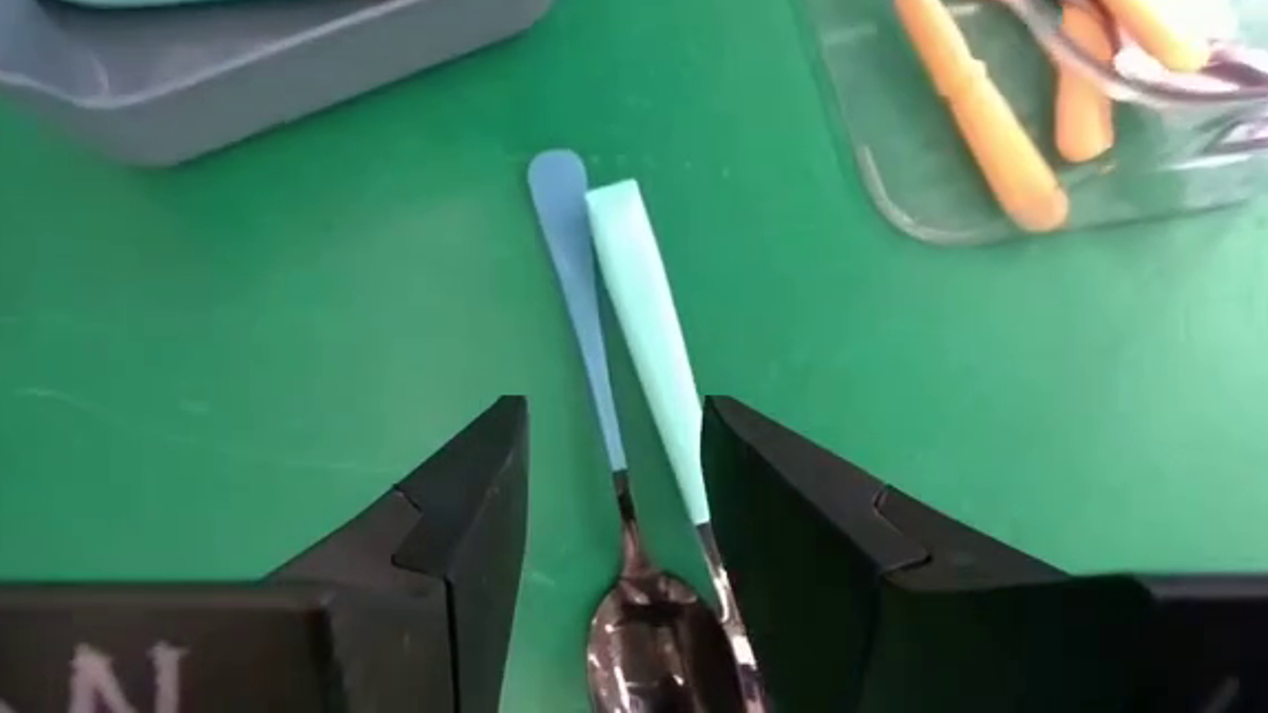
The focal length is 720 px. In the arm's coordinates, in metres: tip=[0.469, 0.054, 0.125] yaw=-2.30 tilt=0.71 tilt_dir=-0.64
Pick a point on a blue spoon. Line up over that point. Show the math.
Blue spoon: at (579, 305)
Going straight down, the gripper lands at: (626, 504)
Gap right in the picture ≈ -0.013 m
Gap up in the picture ≈ 0.063 m
Picture right, in the arm's axes = (cos(yaw), sin(yaw)) = (cos(-2.30), sin(-2.30)) = (-0.666, -0.746)
Picture up, in the arm's axes = (-sin(yaw), cos(yaw)) = (0.746, -0.666)
Move = gap right × picture right + gap up × picture up = -0.013 × (-0.666, -0.746) + 0.063 × (0.746, -0.666) = (0.056, -0.032) m
Goal = tip + move = (0.469, 0.054) + (0.056, -0.032) = (0.525, 0.022) m
Distance to move = √(0.056² + (-0.032)²) = 0.064 m
Lined up before the move (within 0.02 m)? 0.064 ≥ 0.02, so no
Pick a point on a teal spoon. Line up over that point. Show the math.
Teal spoon: at (650, 349)
Going straight down, the gripper lands at: (626, 504)
Gap right in the picture ≈ 0.010 m
Gap up in the picture ≈ 0.046 m
Picture right, in the arm's axes = (cos(yaw), sin(yaw)) = (cos(-2.30), sin(-2.30)) = (-0.666, -0.746)
Picture up, in the arm's axes = (-sin(yaw), cos(yaw)) = (0.746, -0.666)
Move = gap right × picture right + gap up × picture up = 0.010 × (-0.666, -0.746) + 0.046 × (0.746, -0.666) = (0.028, -0.038) m
Goal = tip + move = (0.469, 0.054) + (0.028, -0.038) = (0.497, 0.016) m
Distance to move = √(0.028² + (-0.038)²) = 0.047 m
Lined up before the move (within 0.02 m)? 0.047 ≥ 0.02, so no
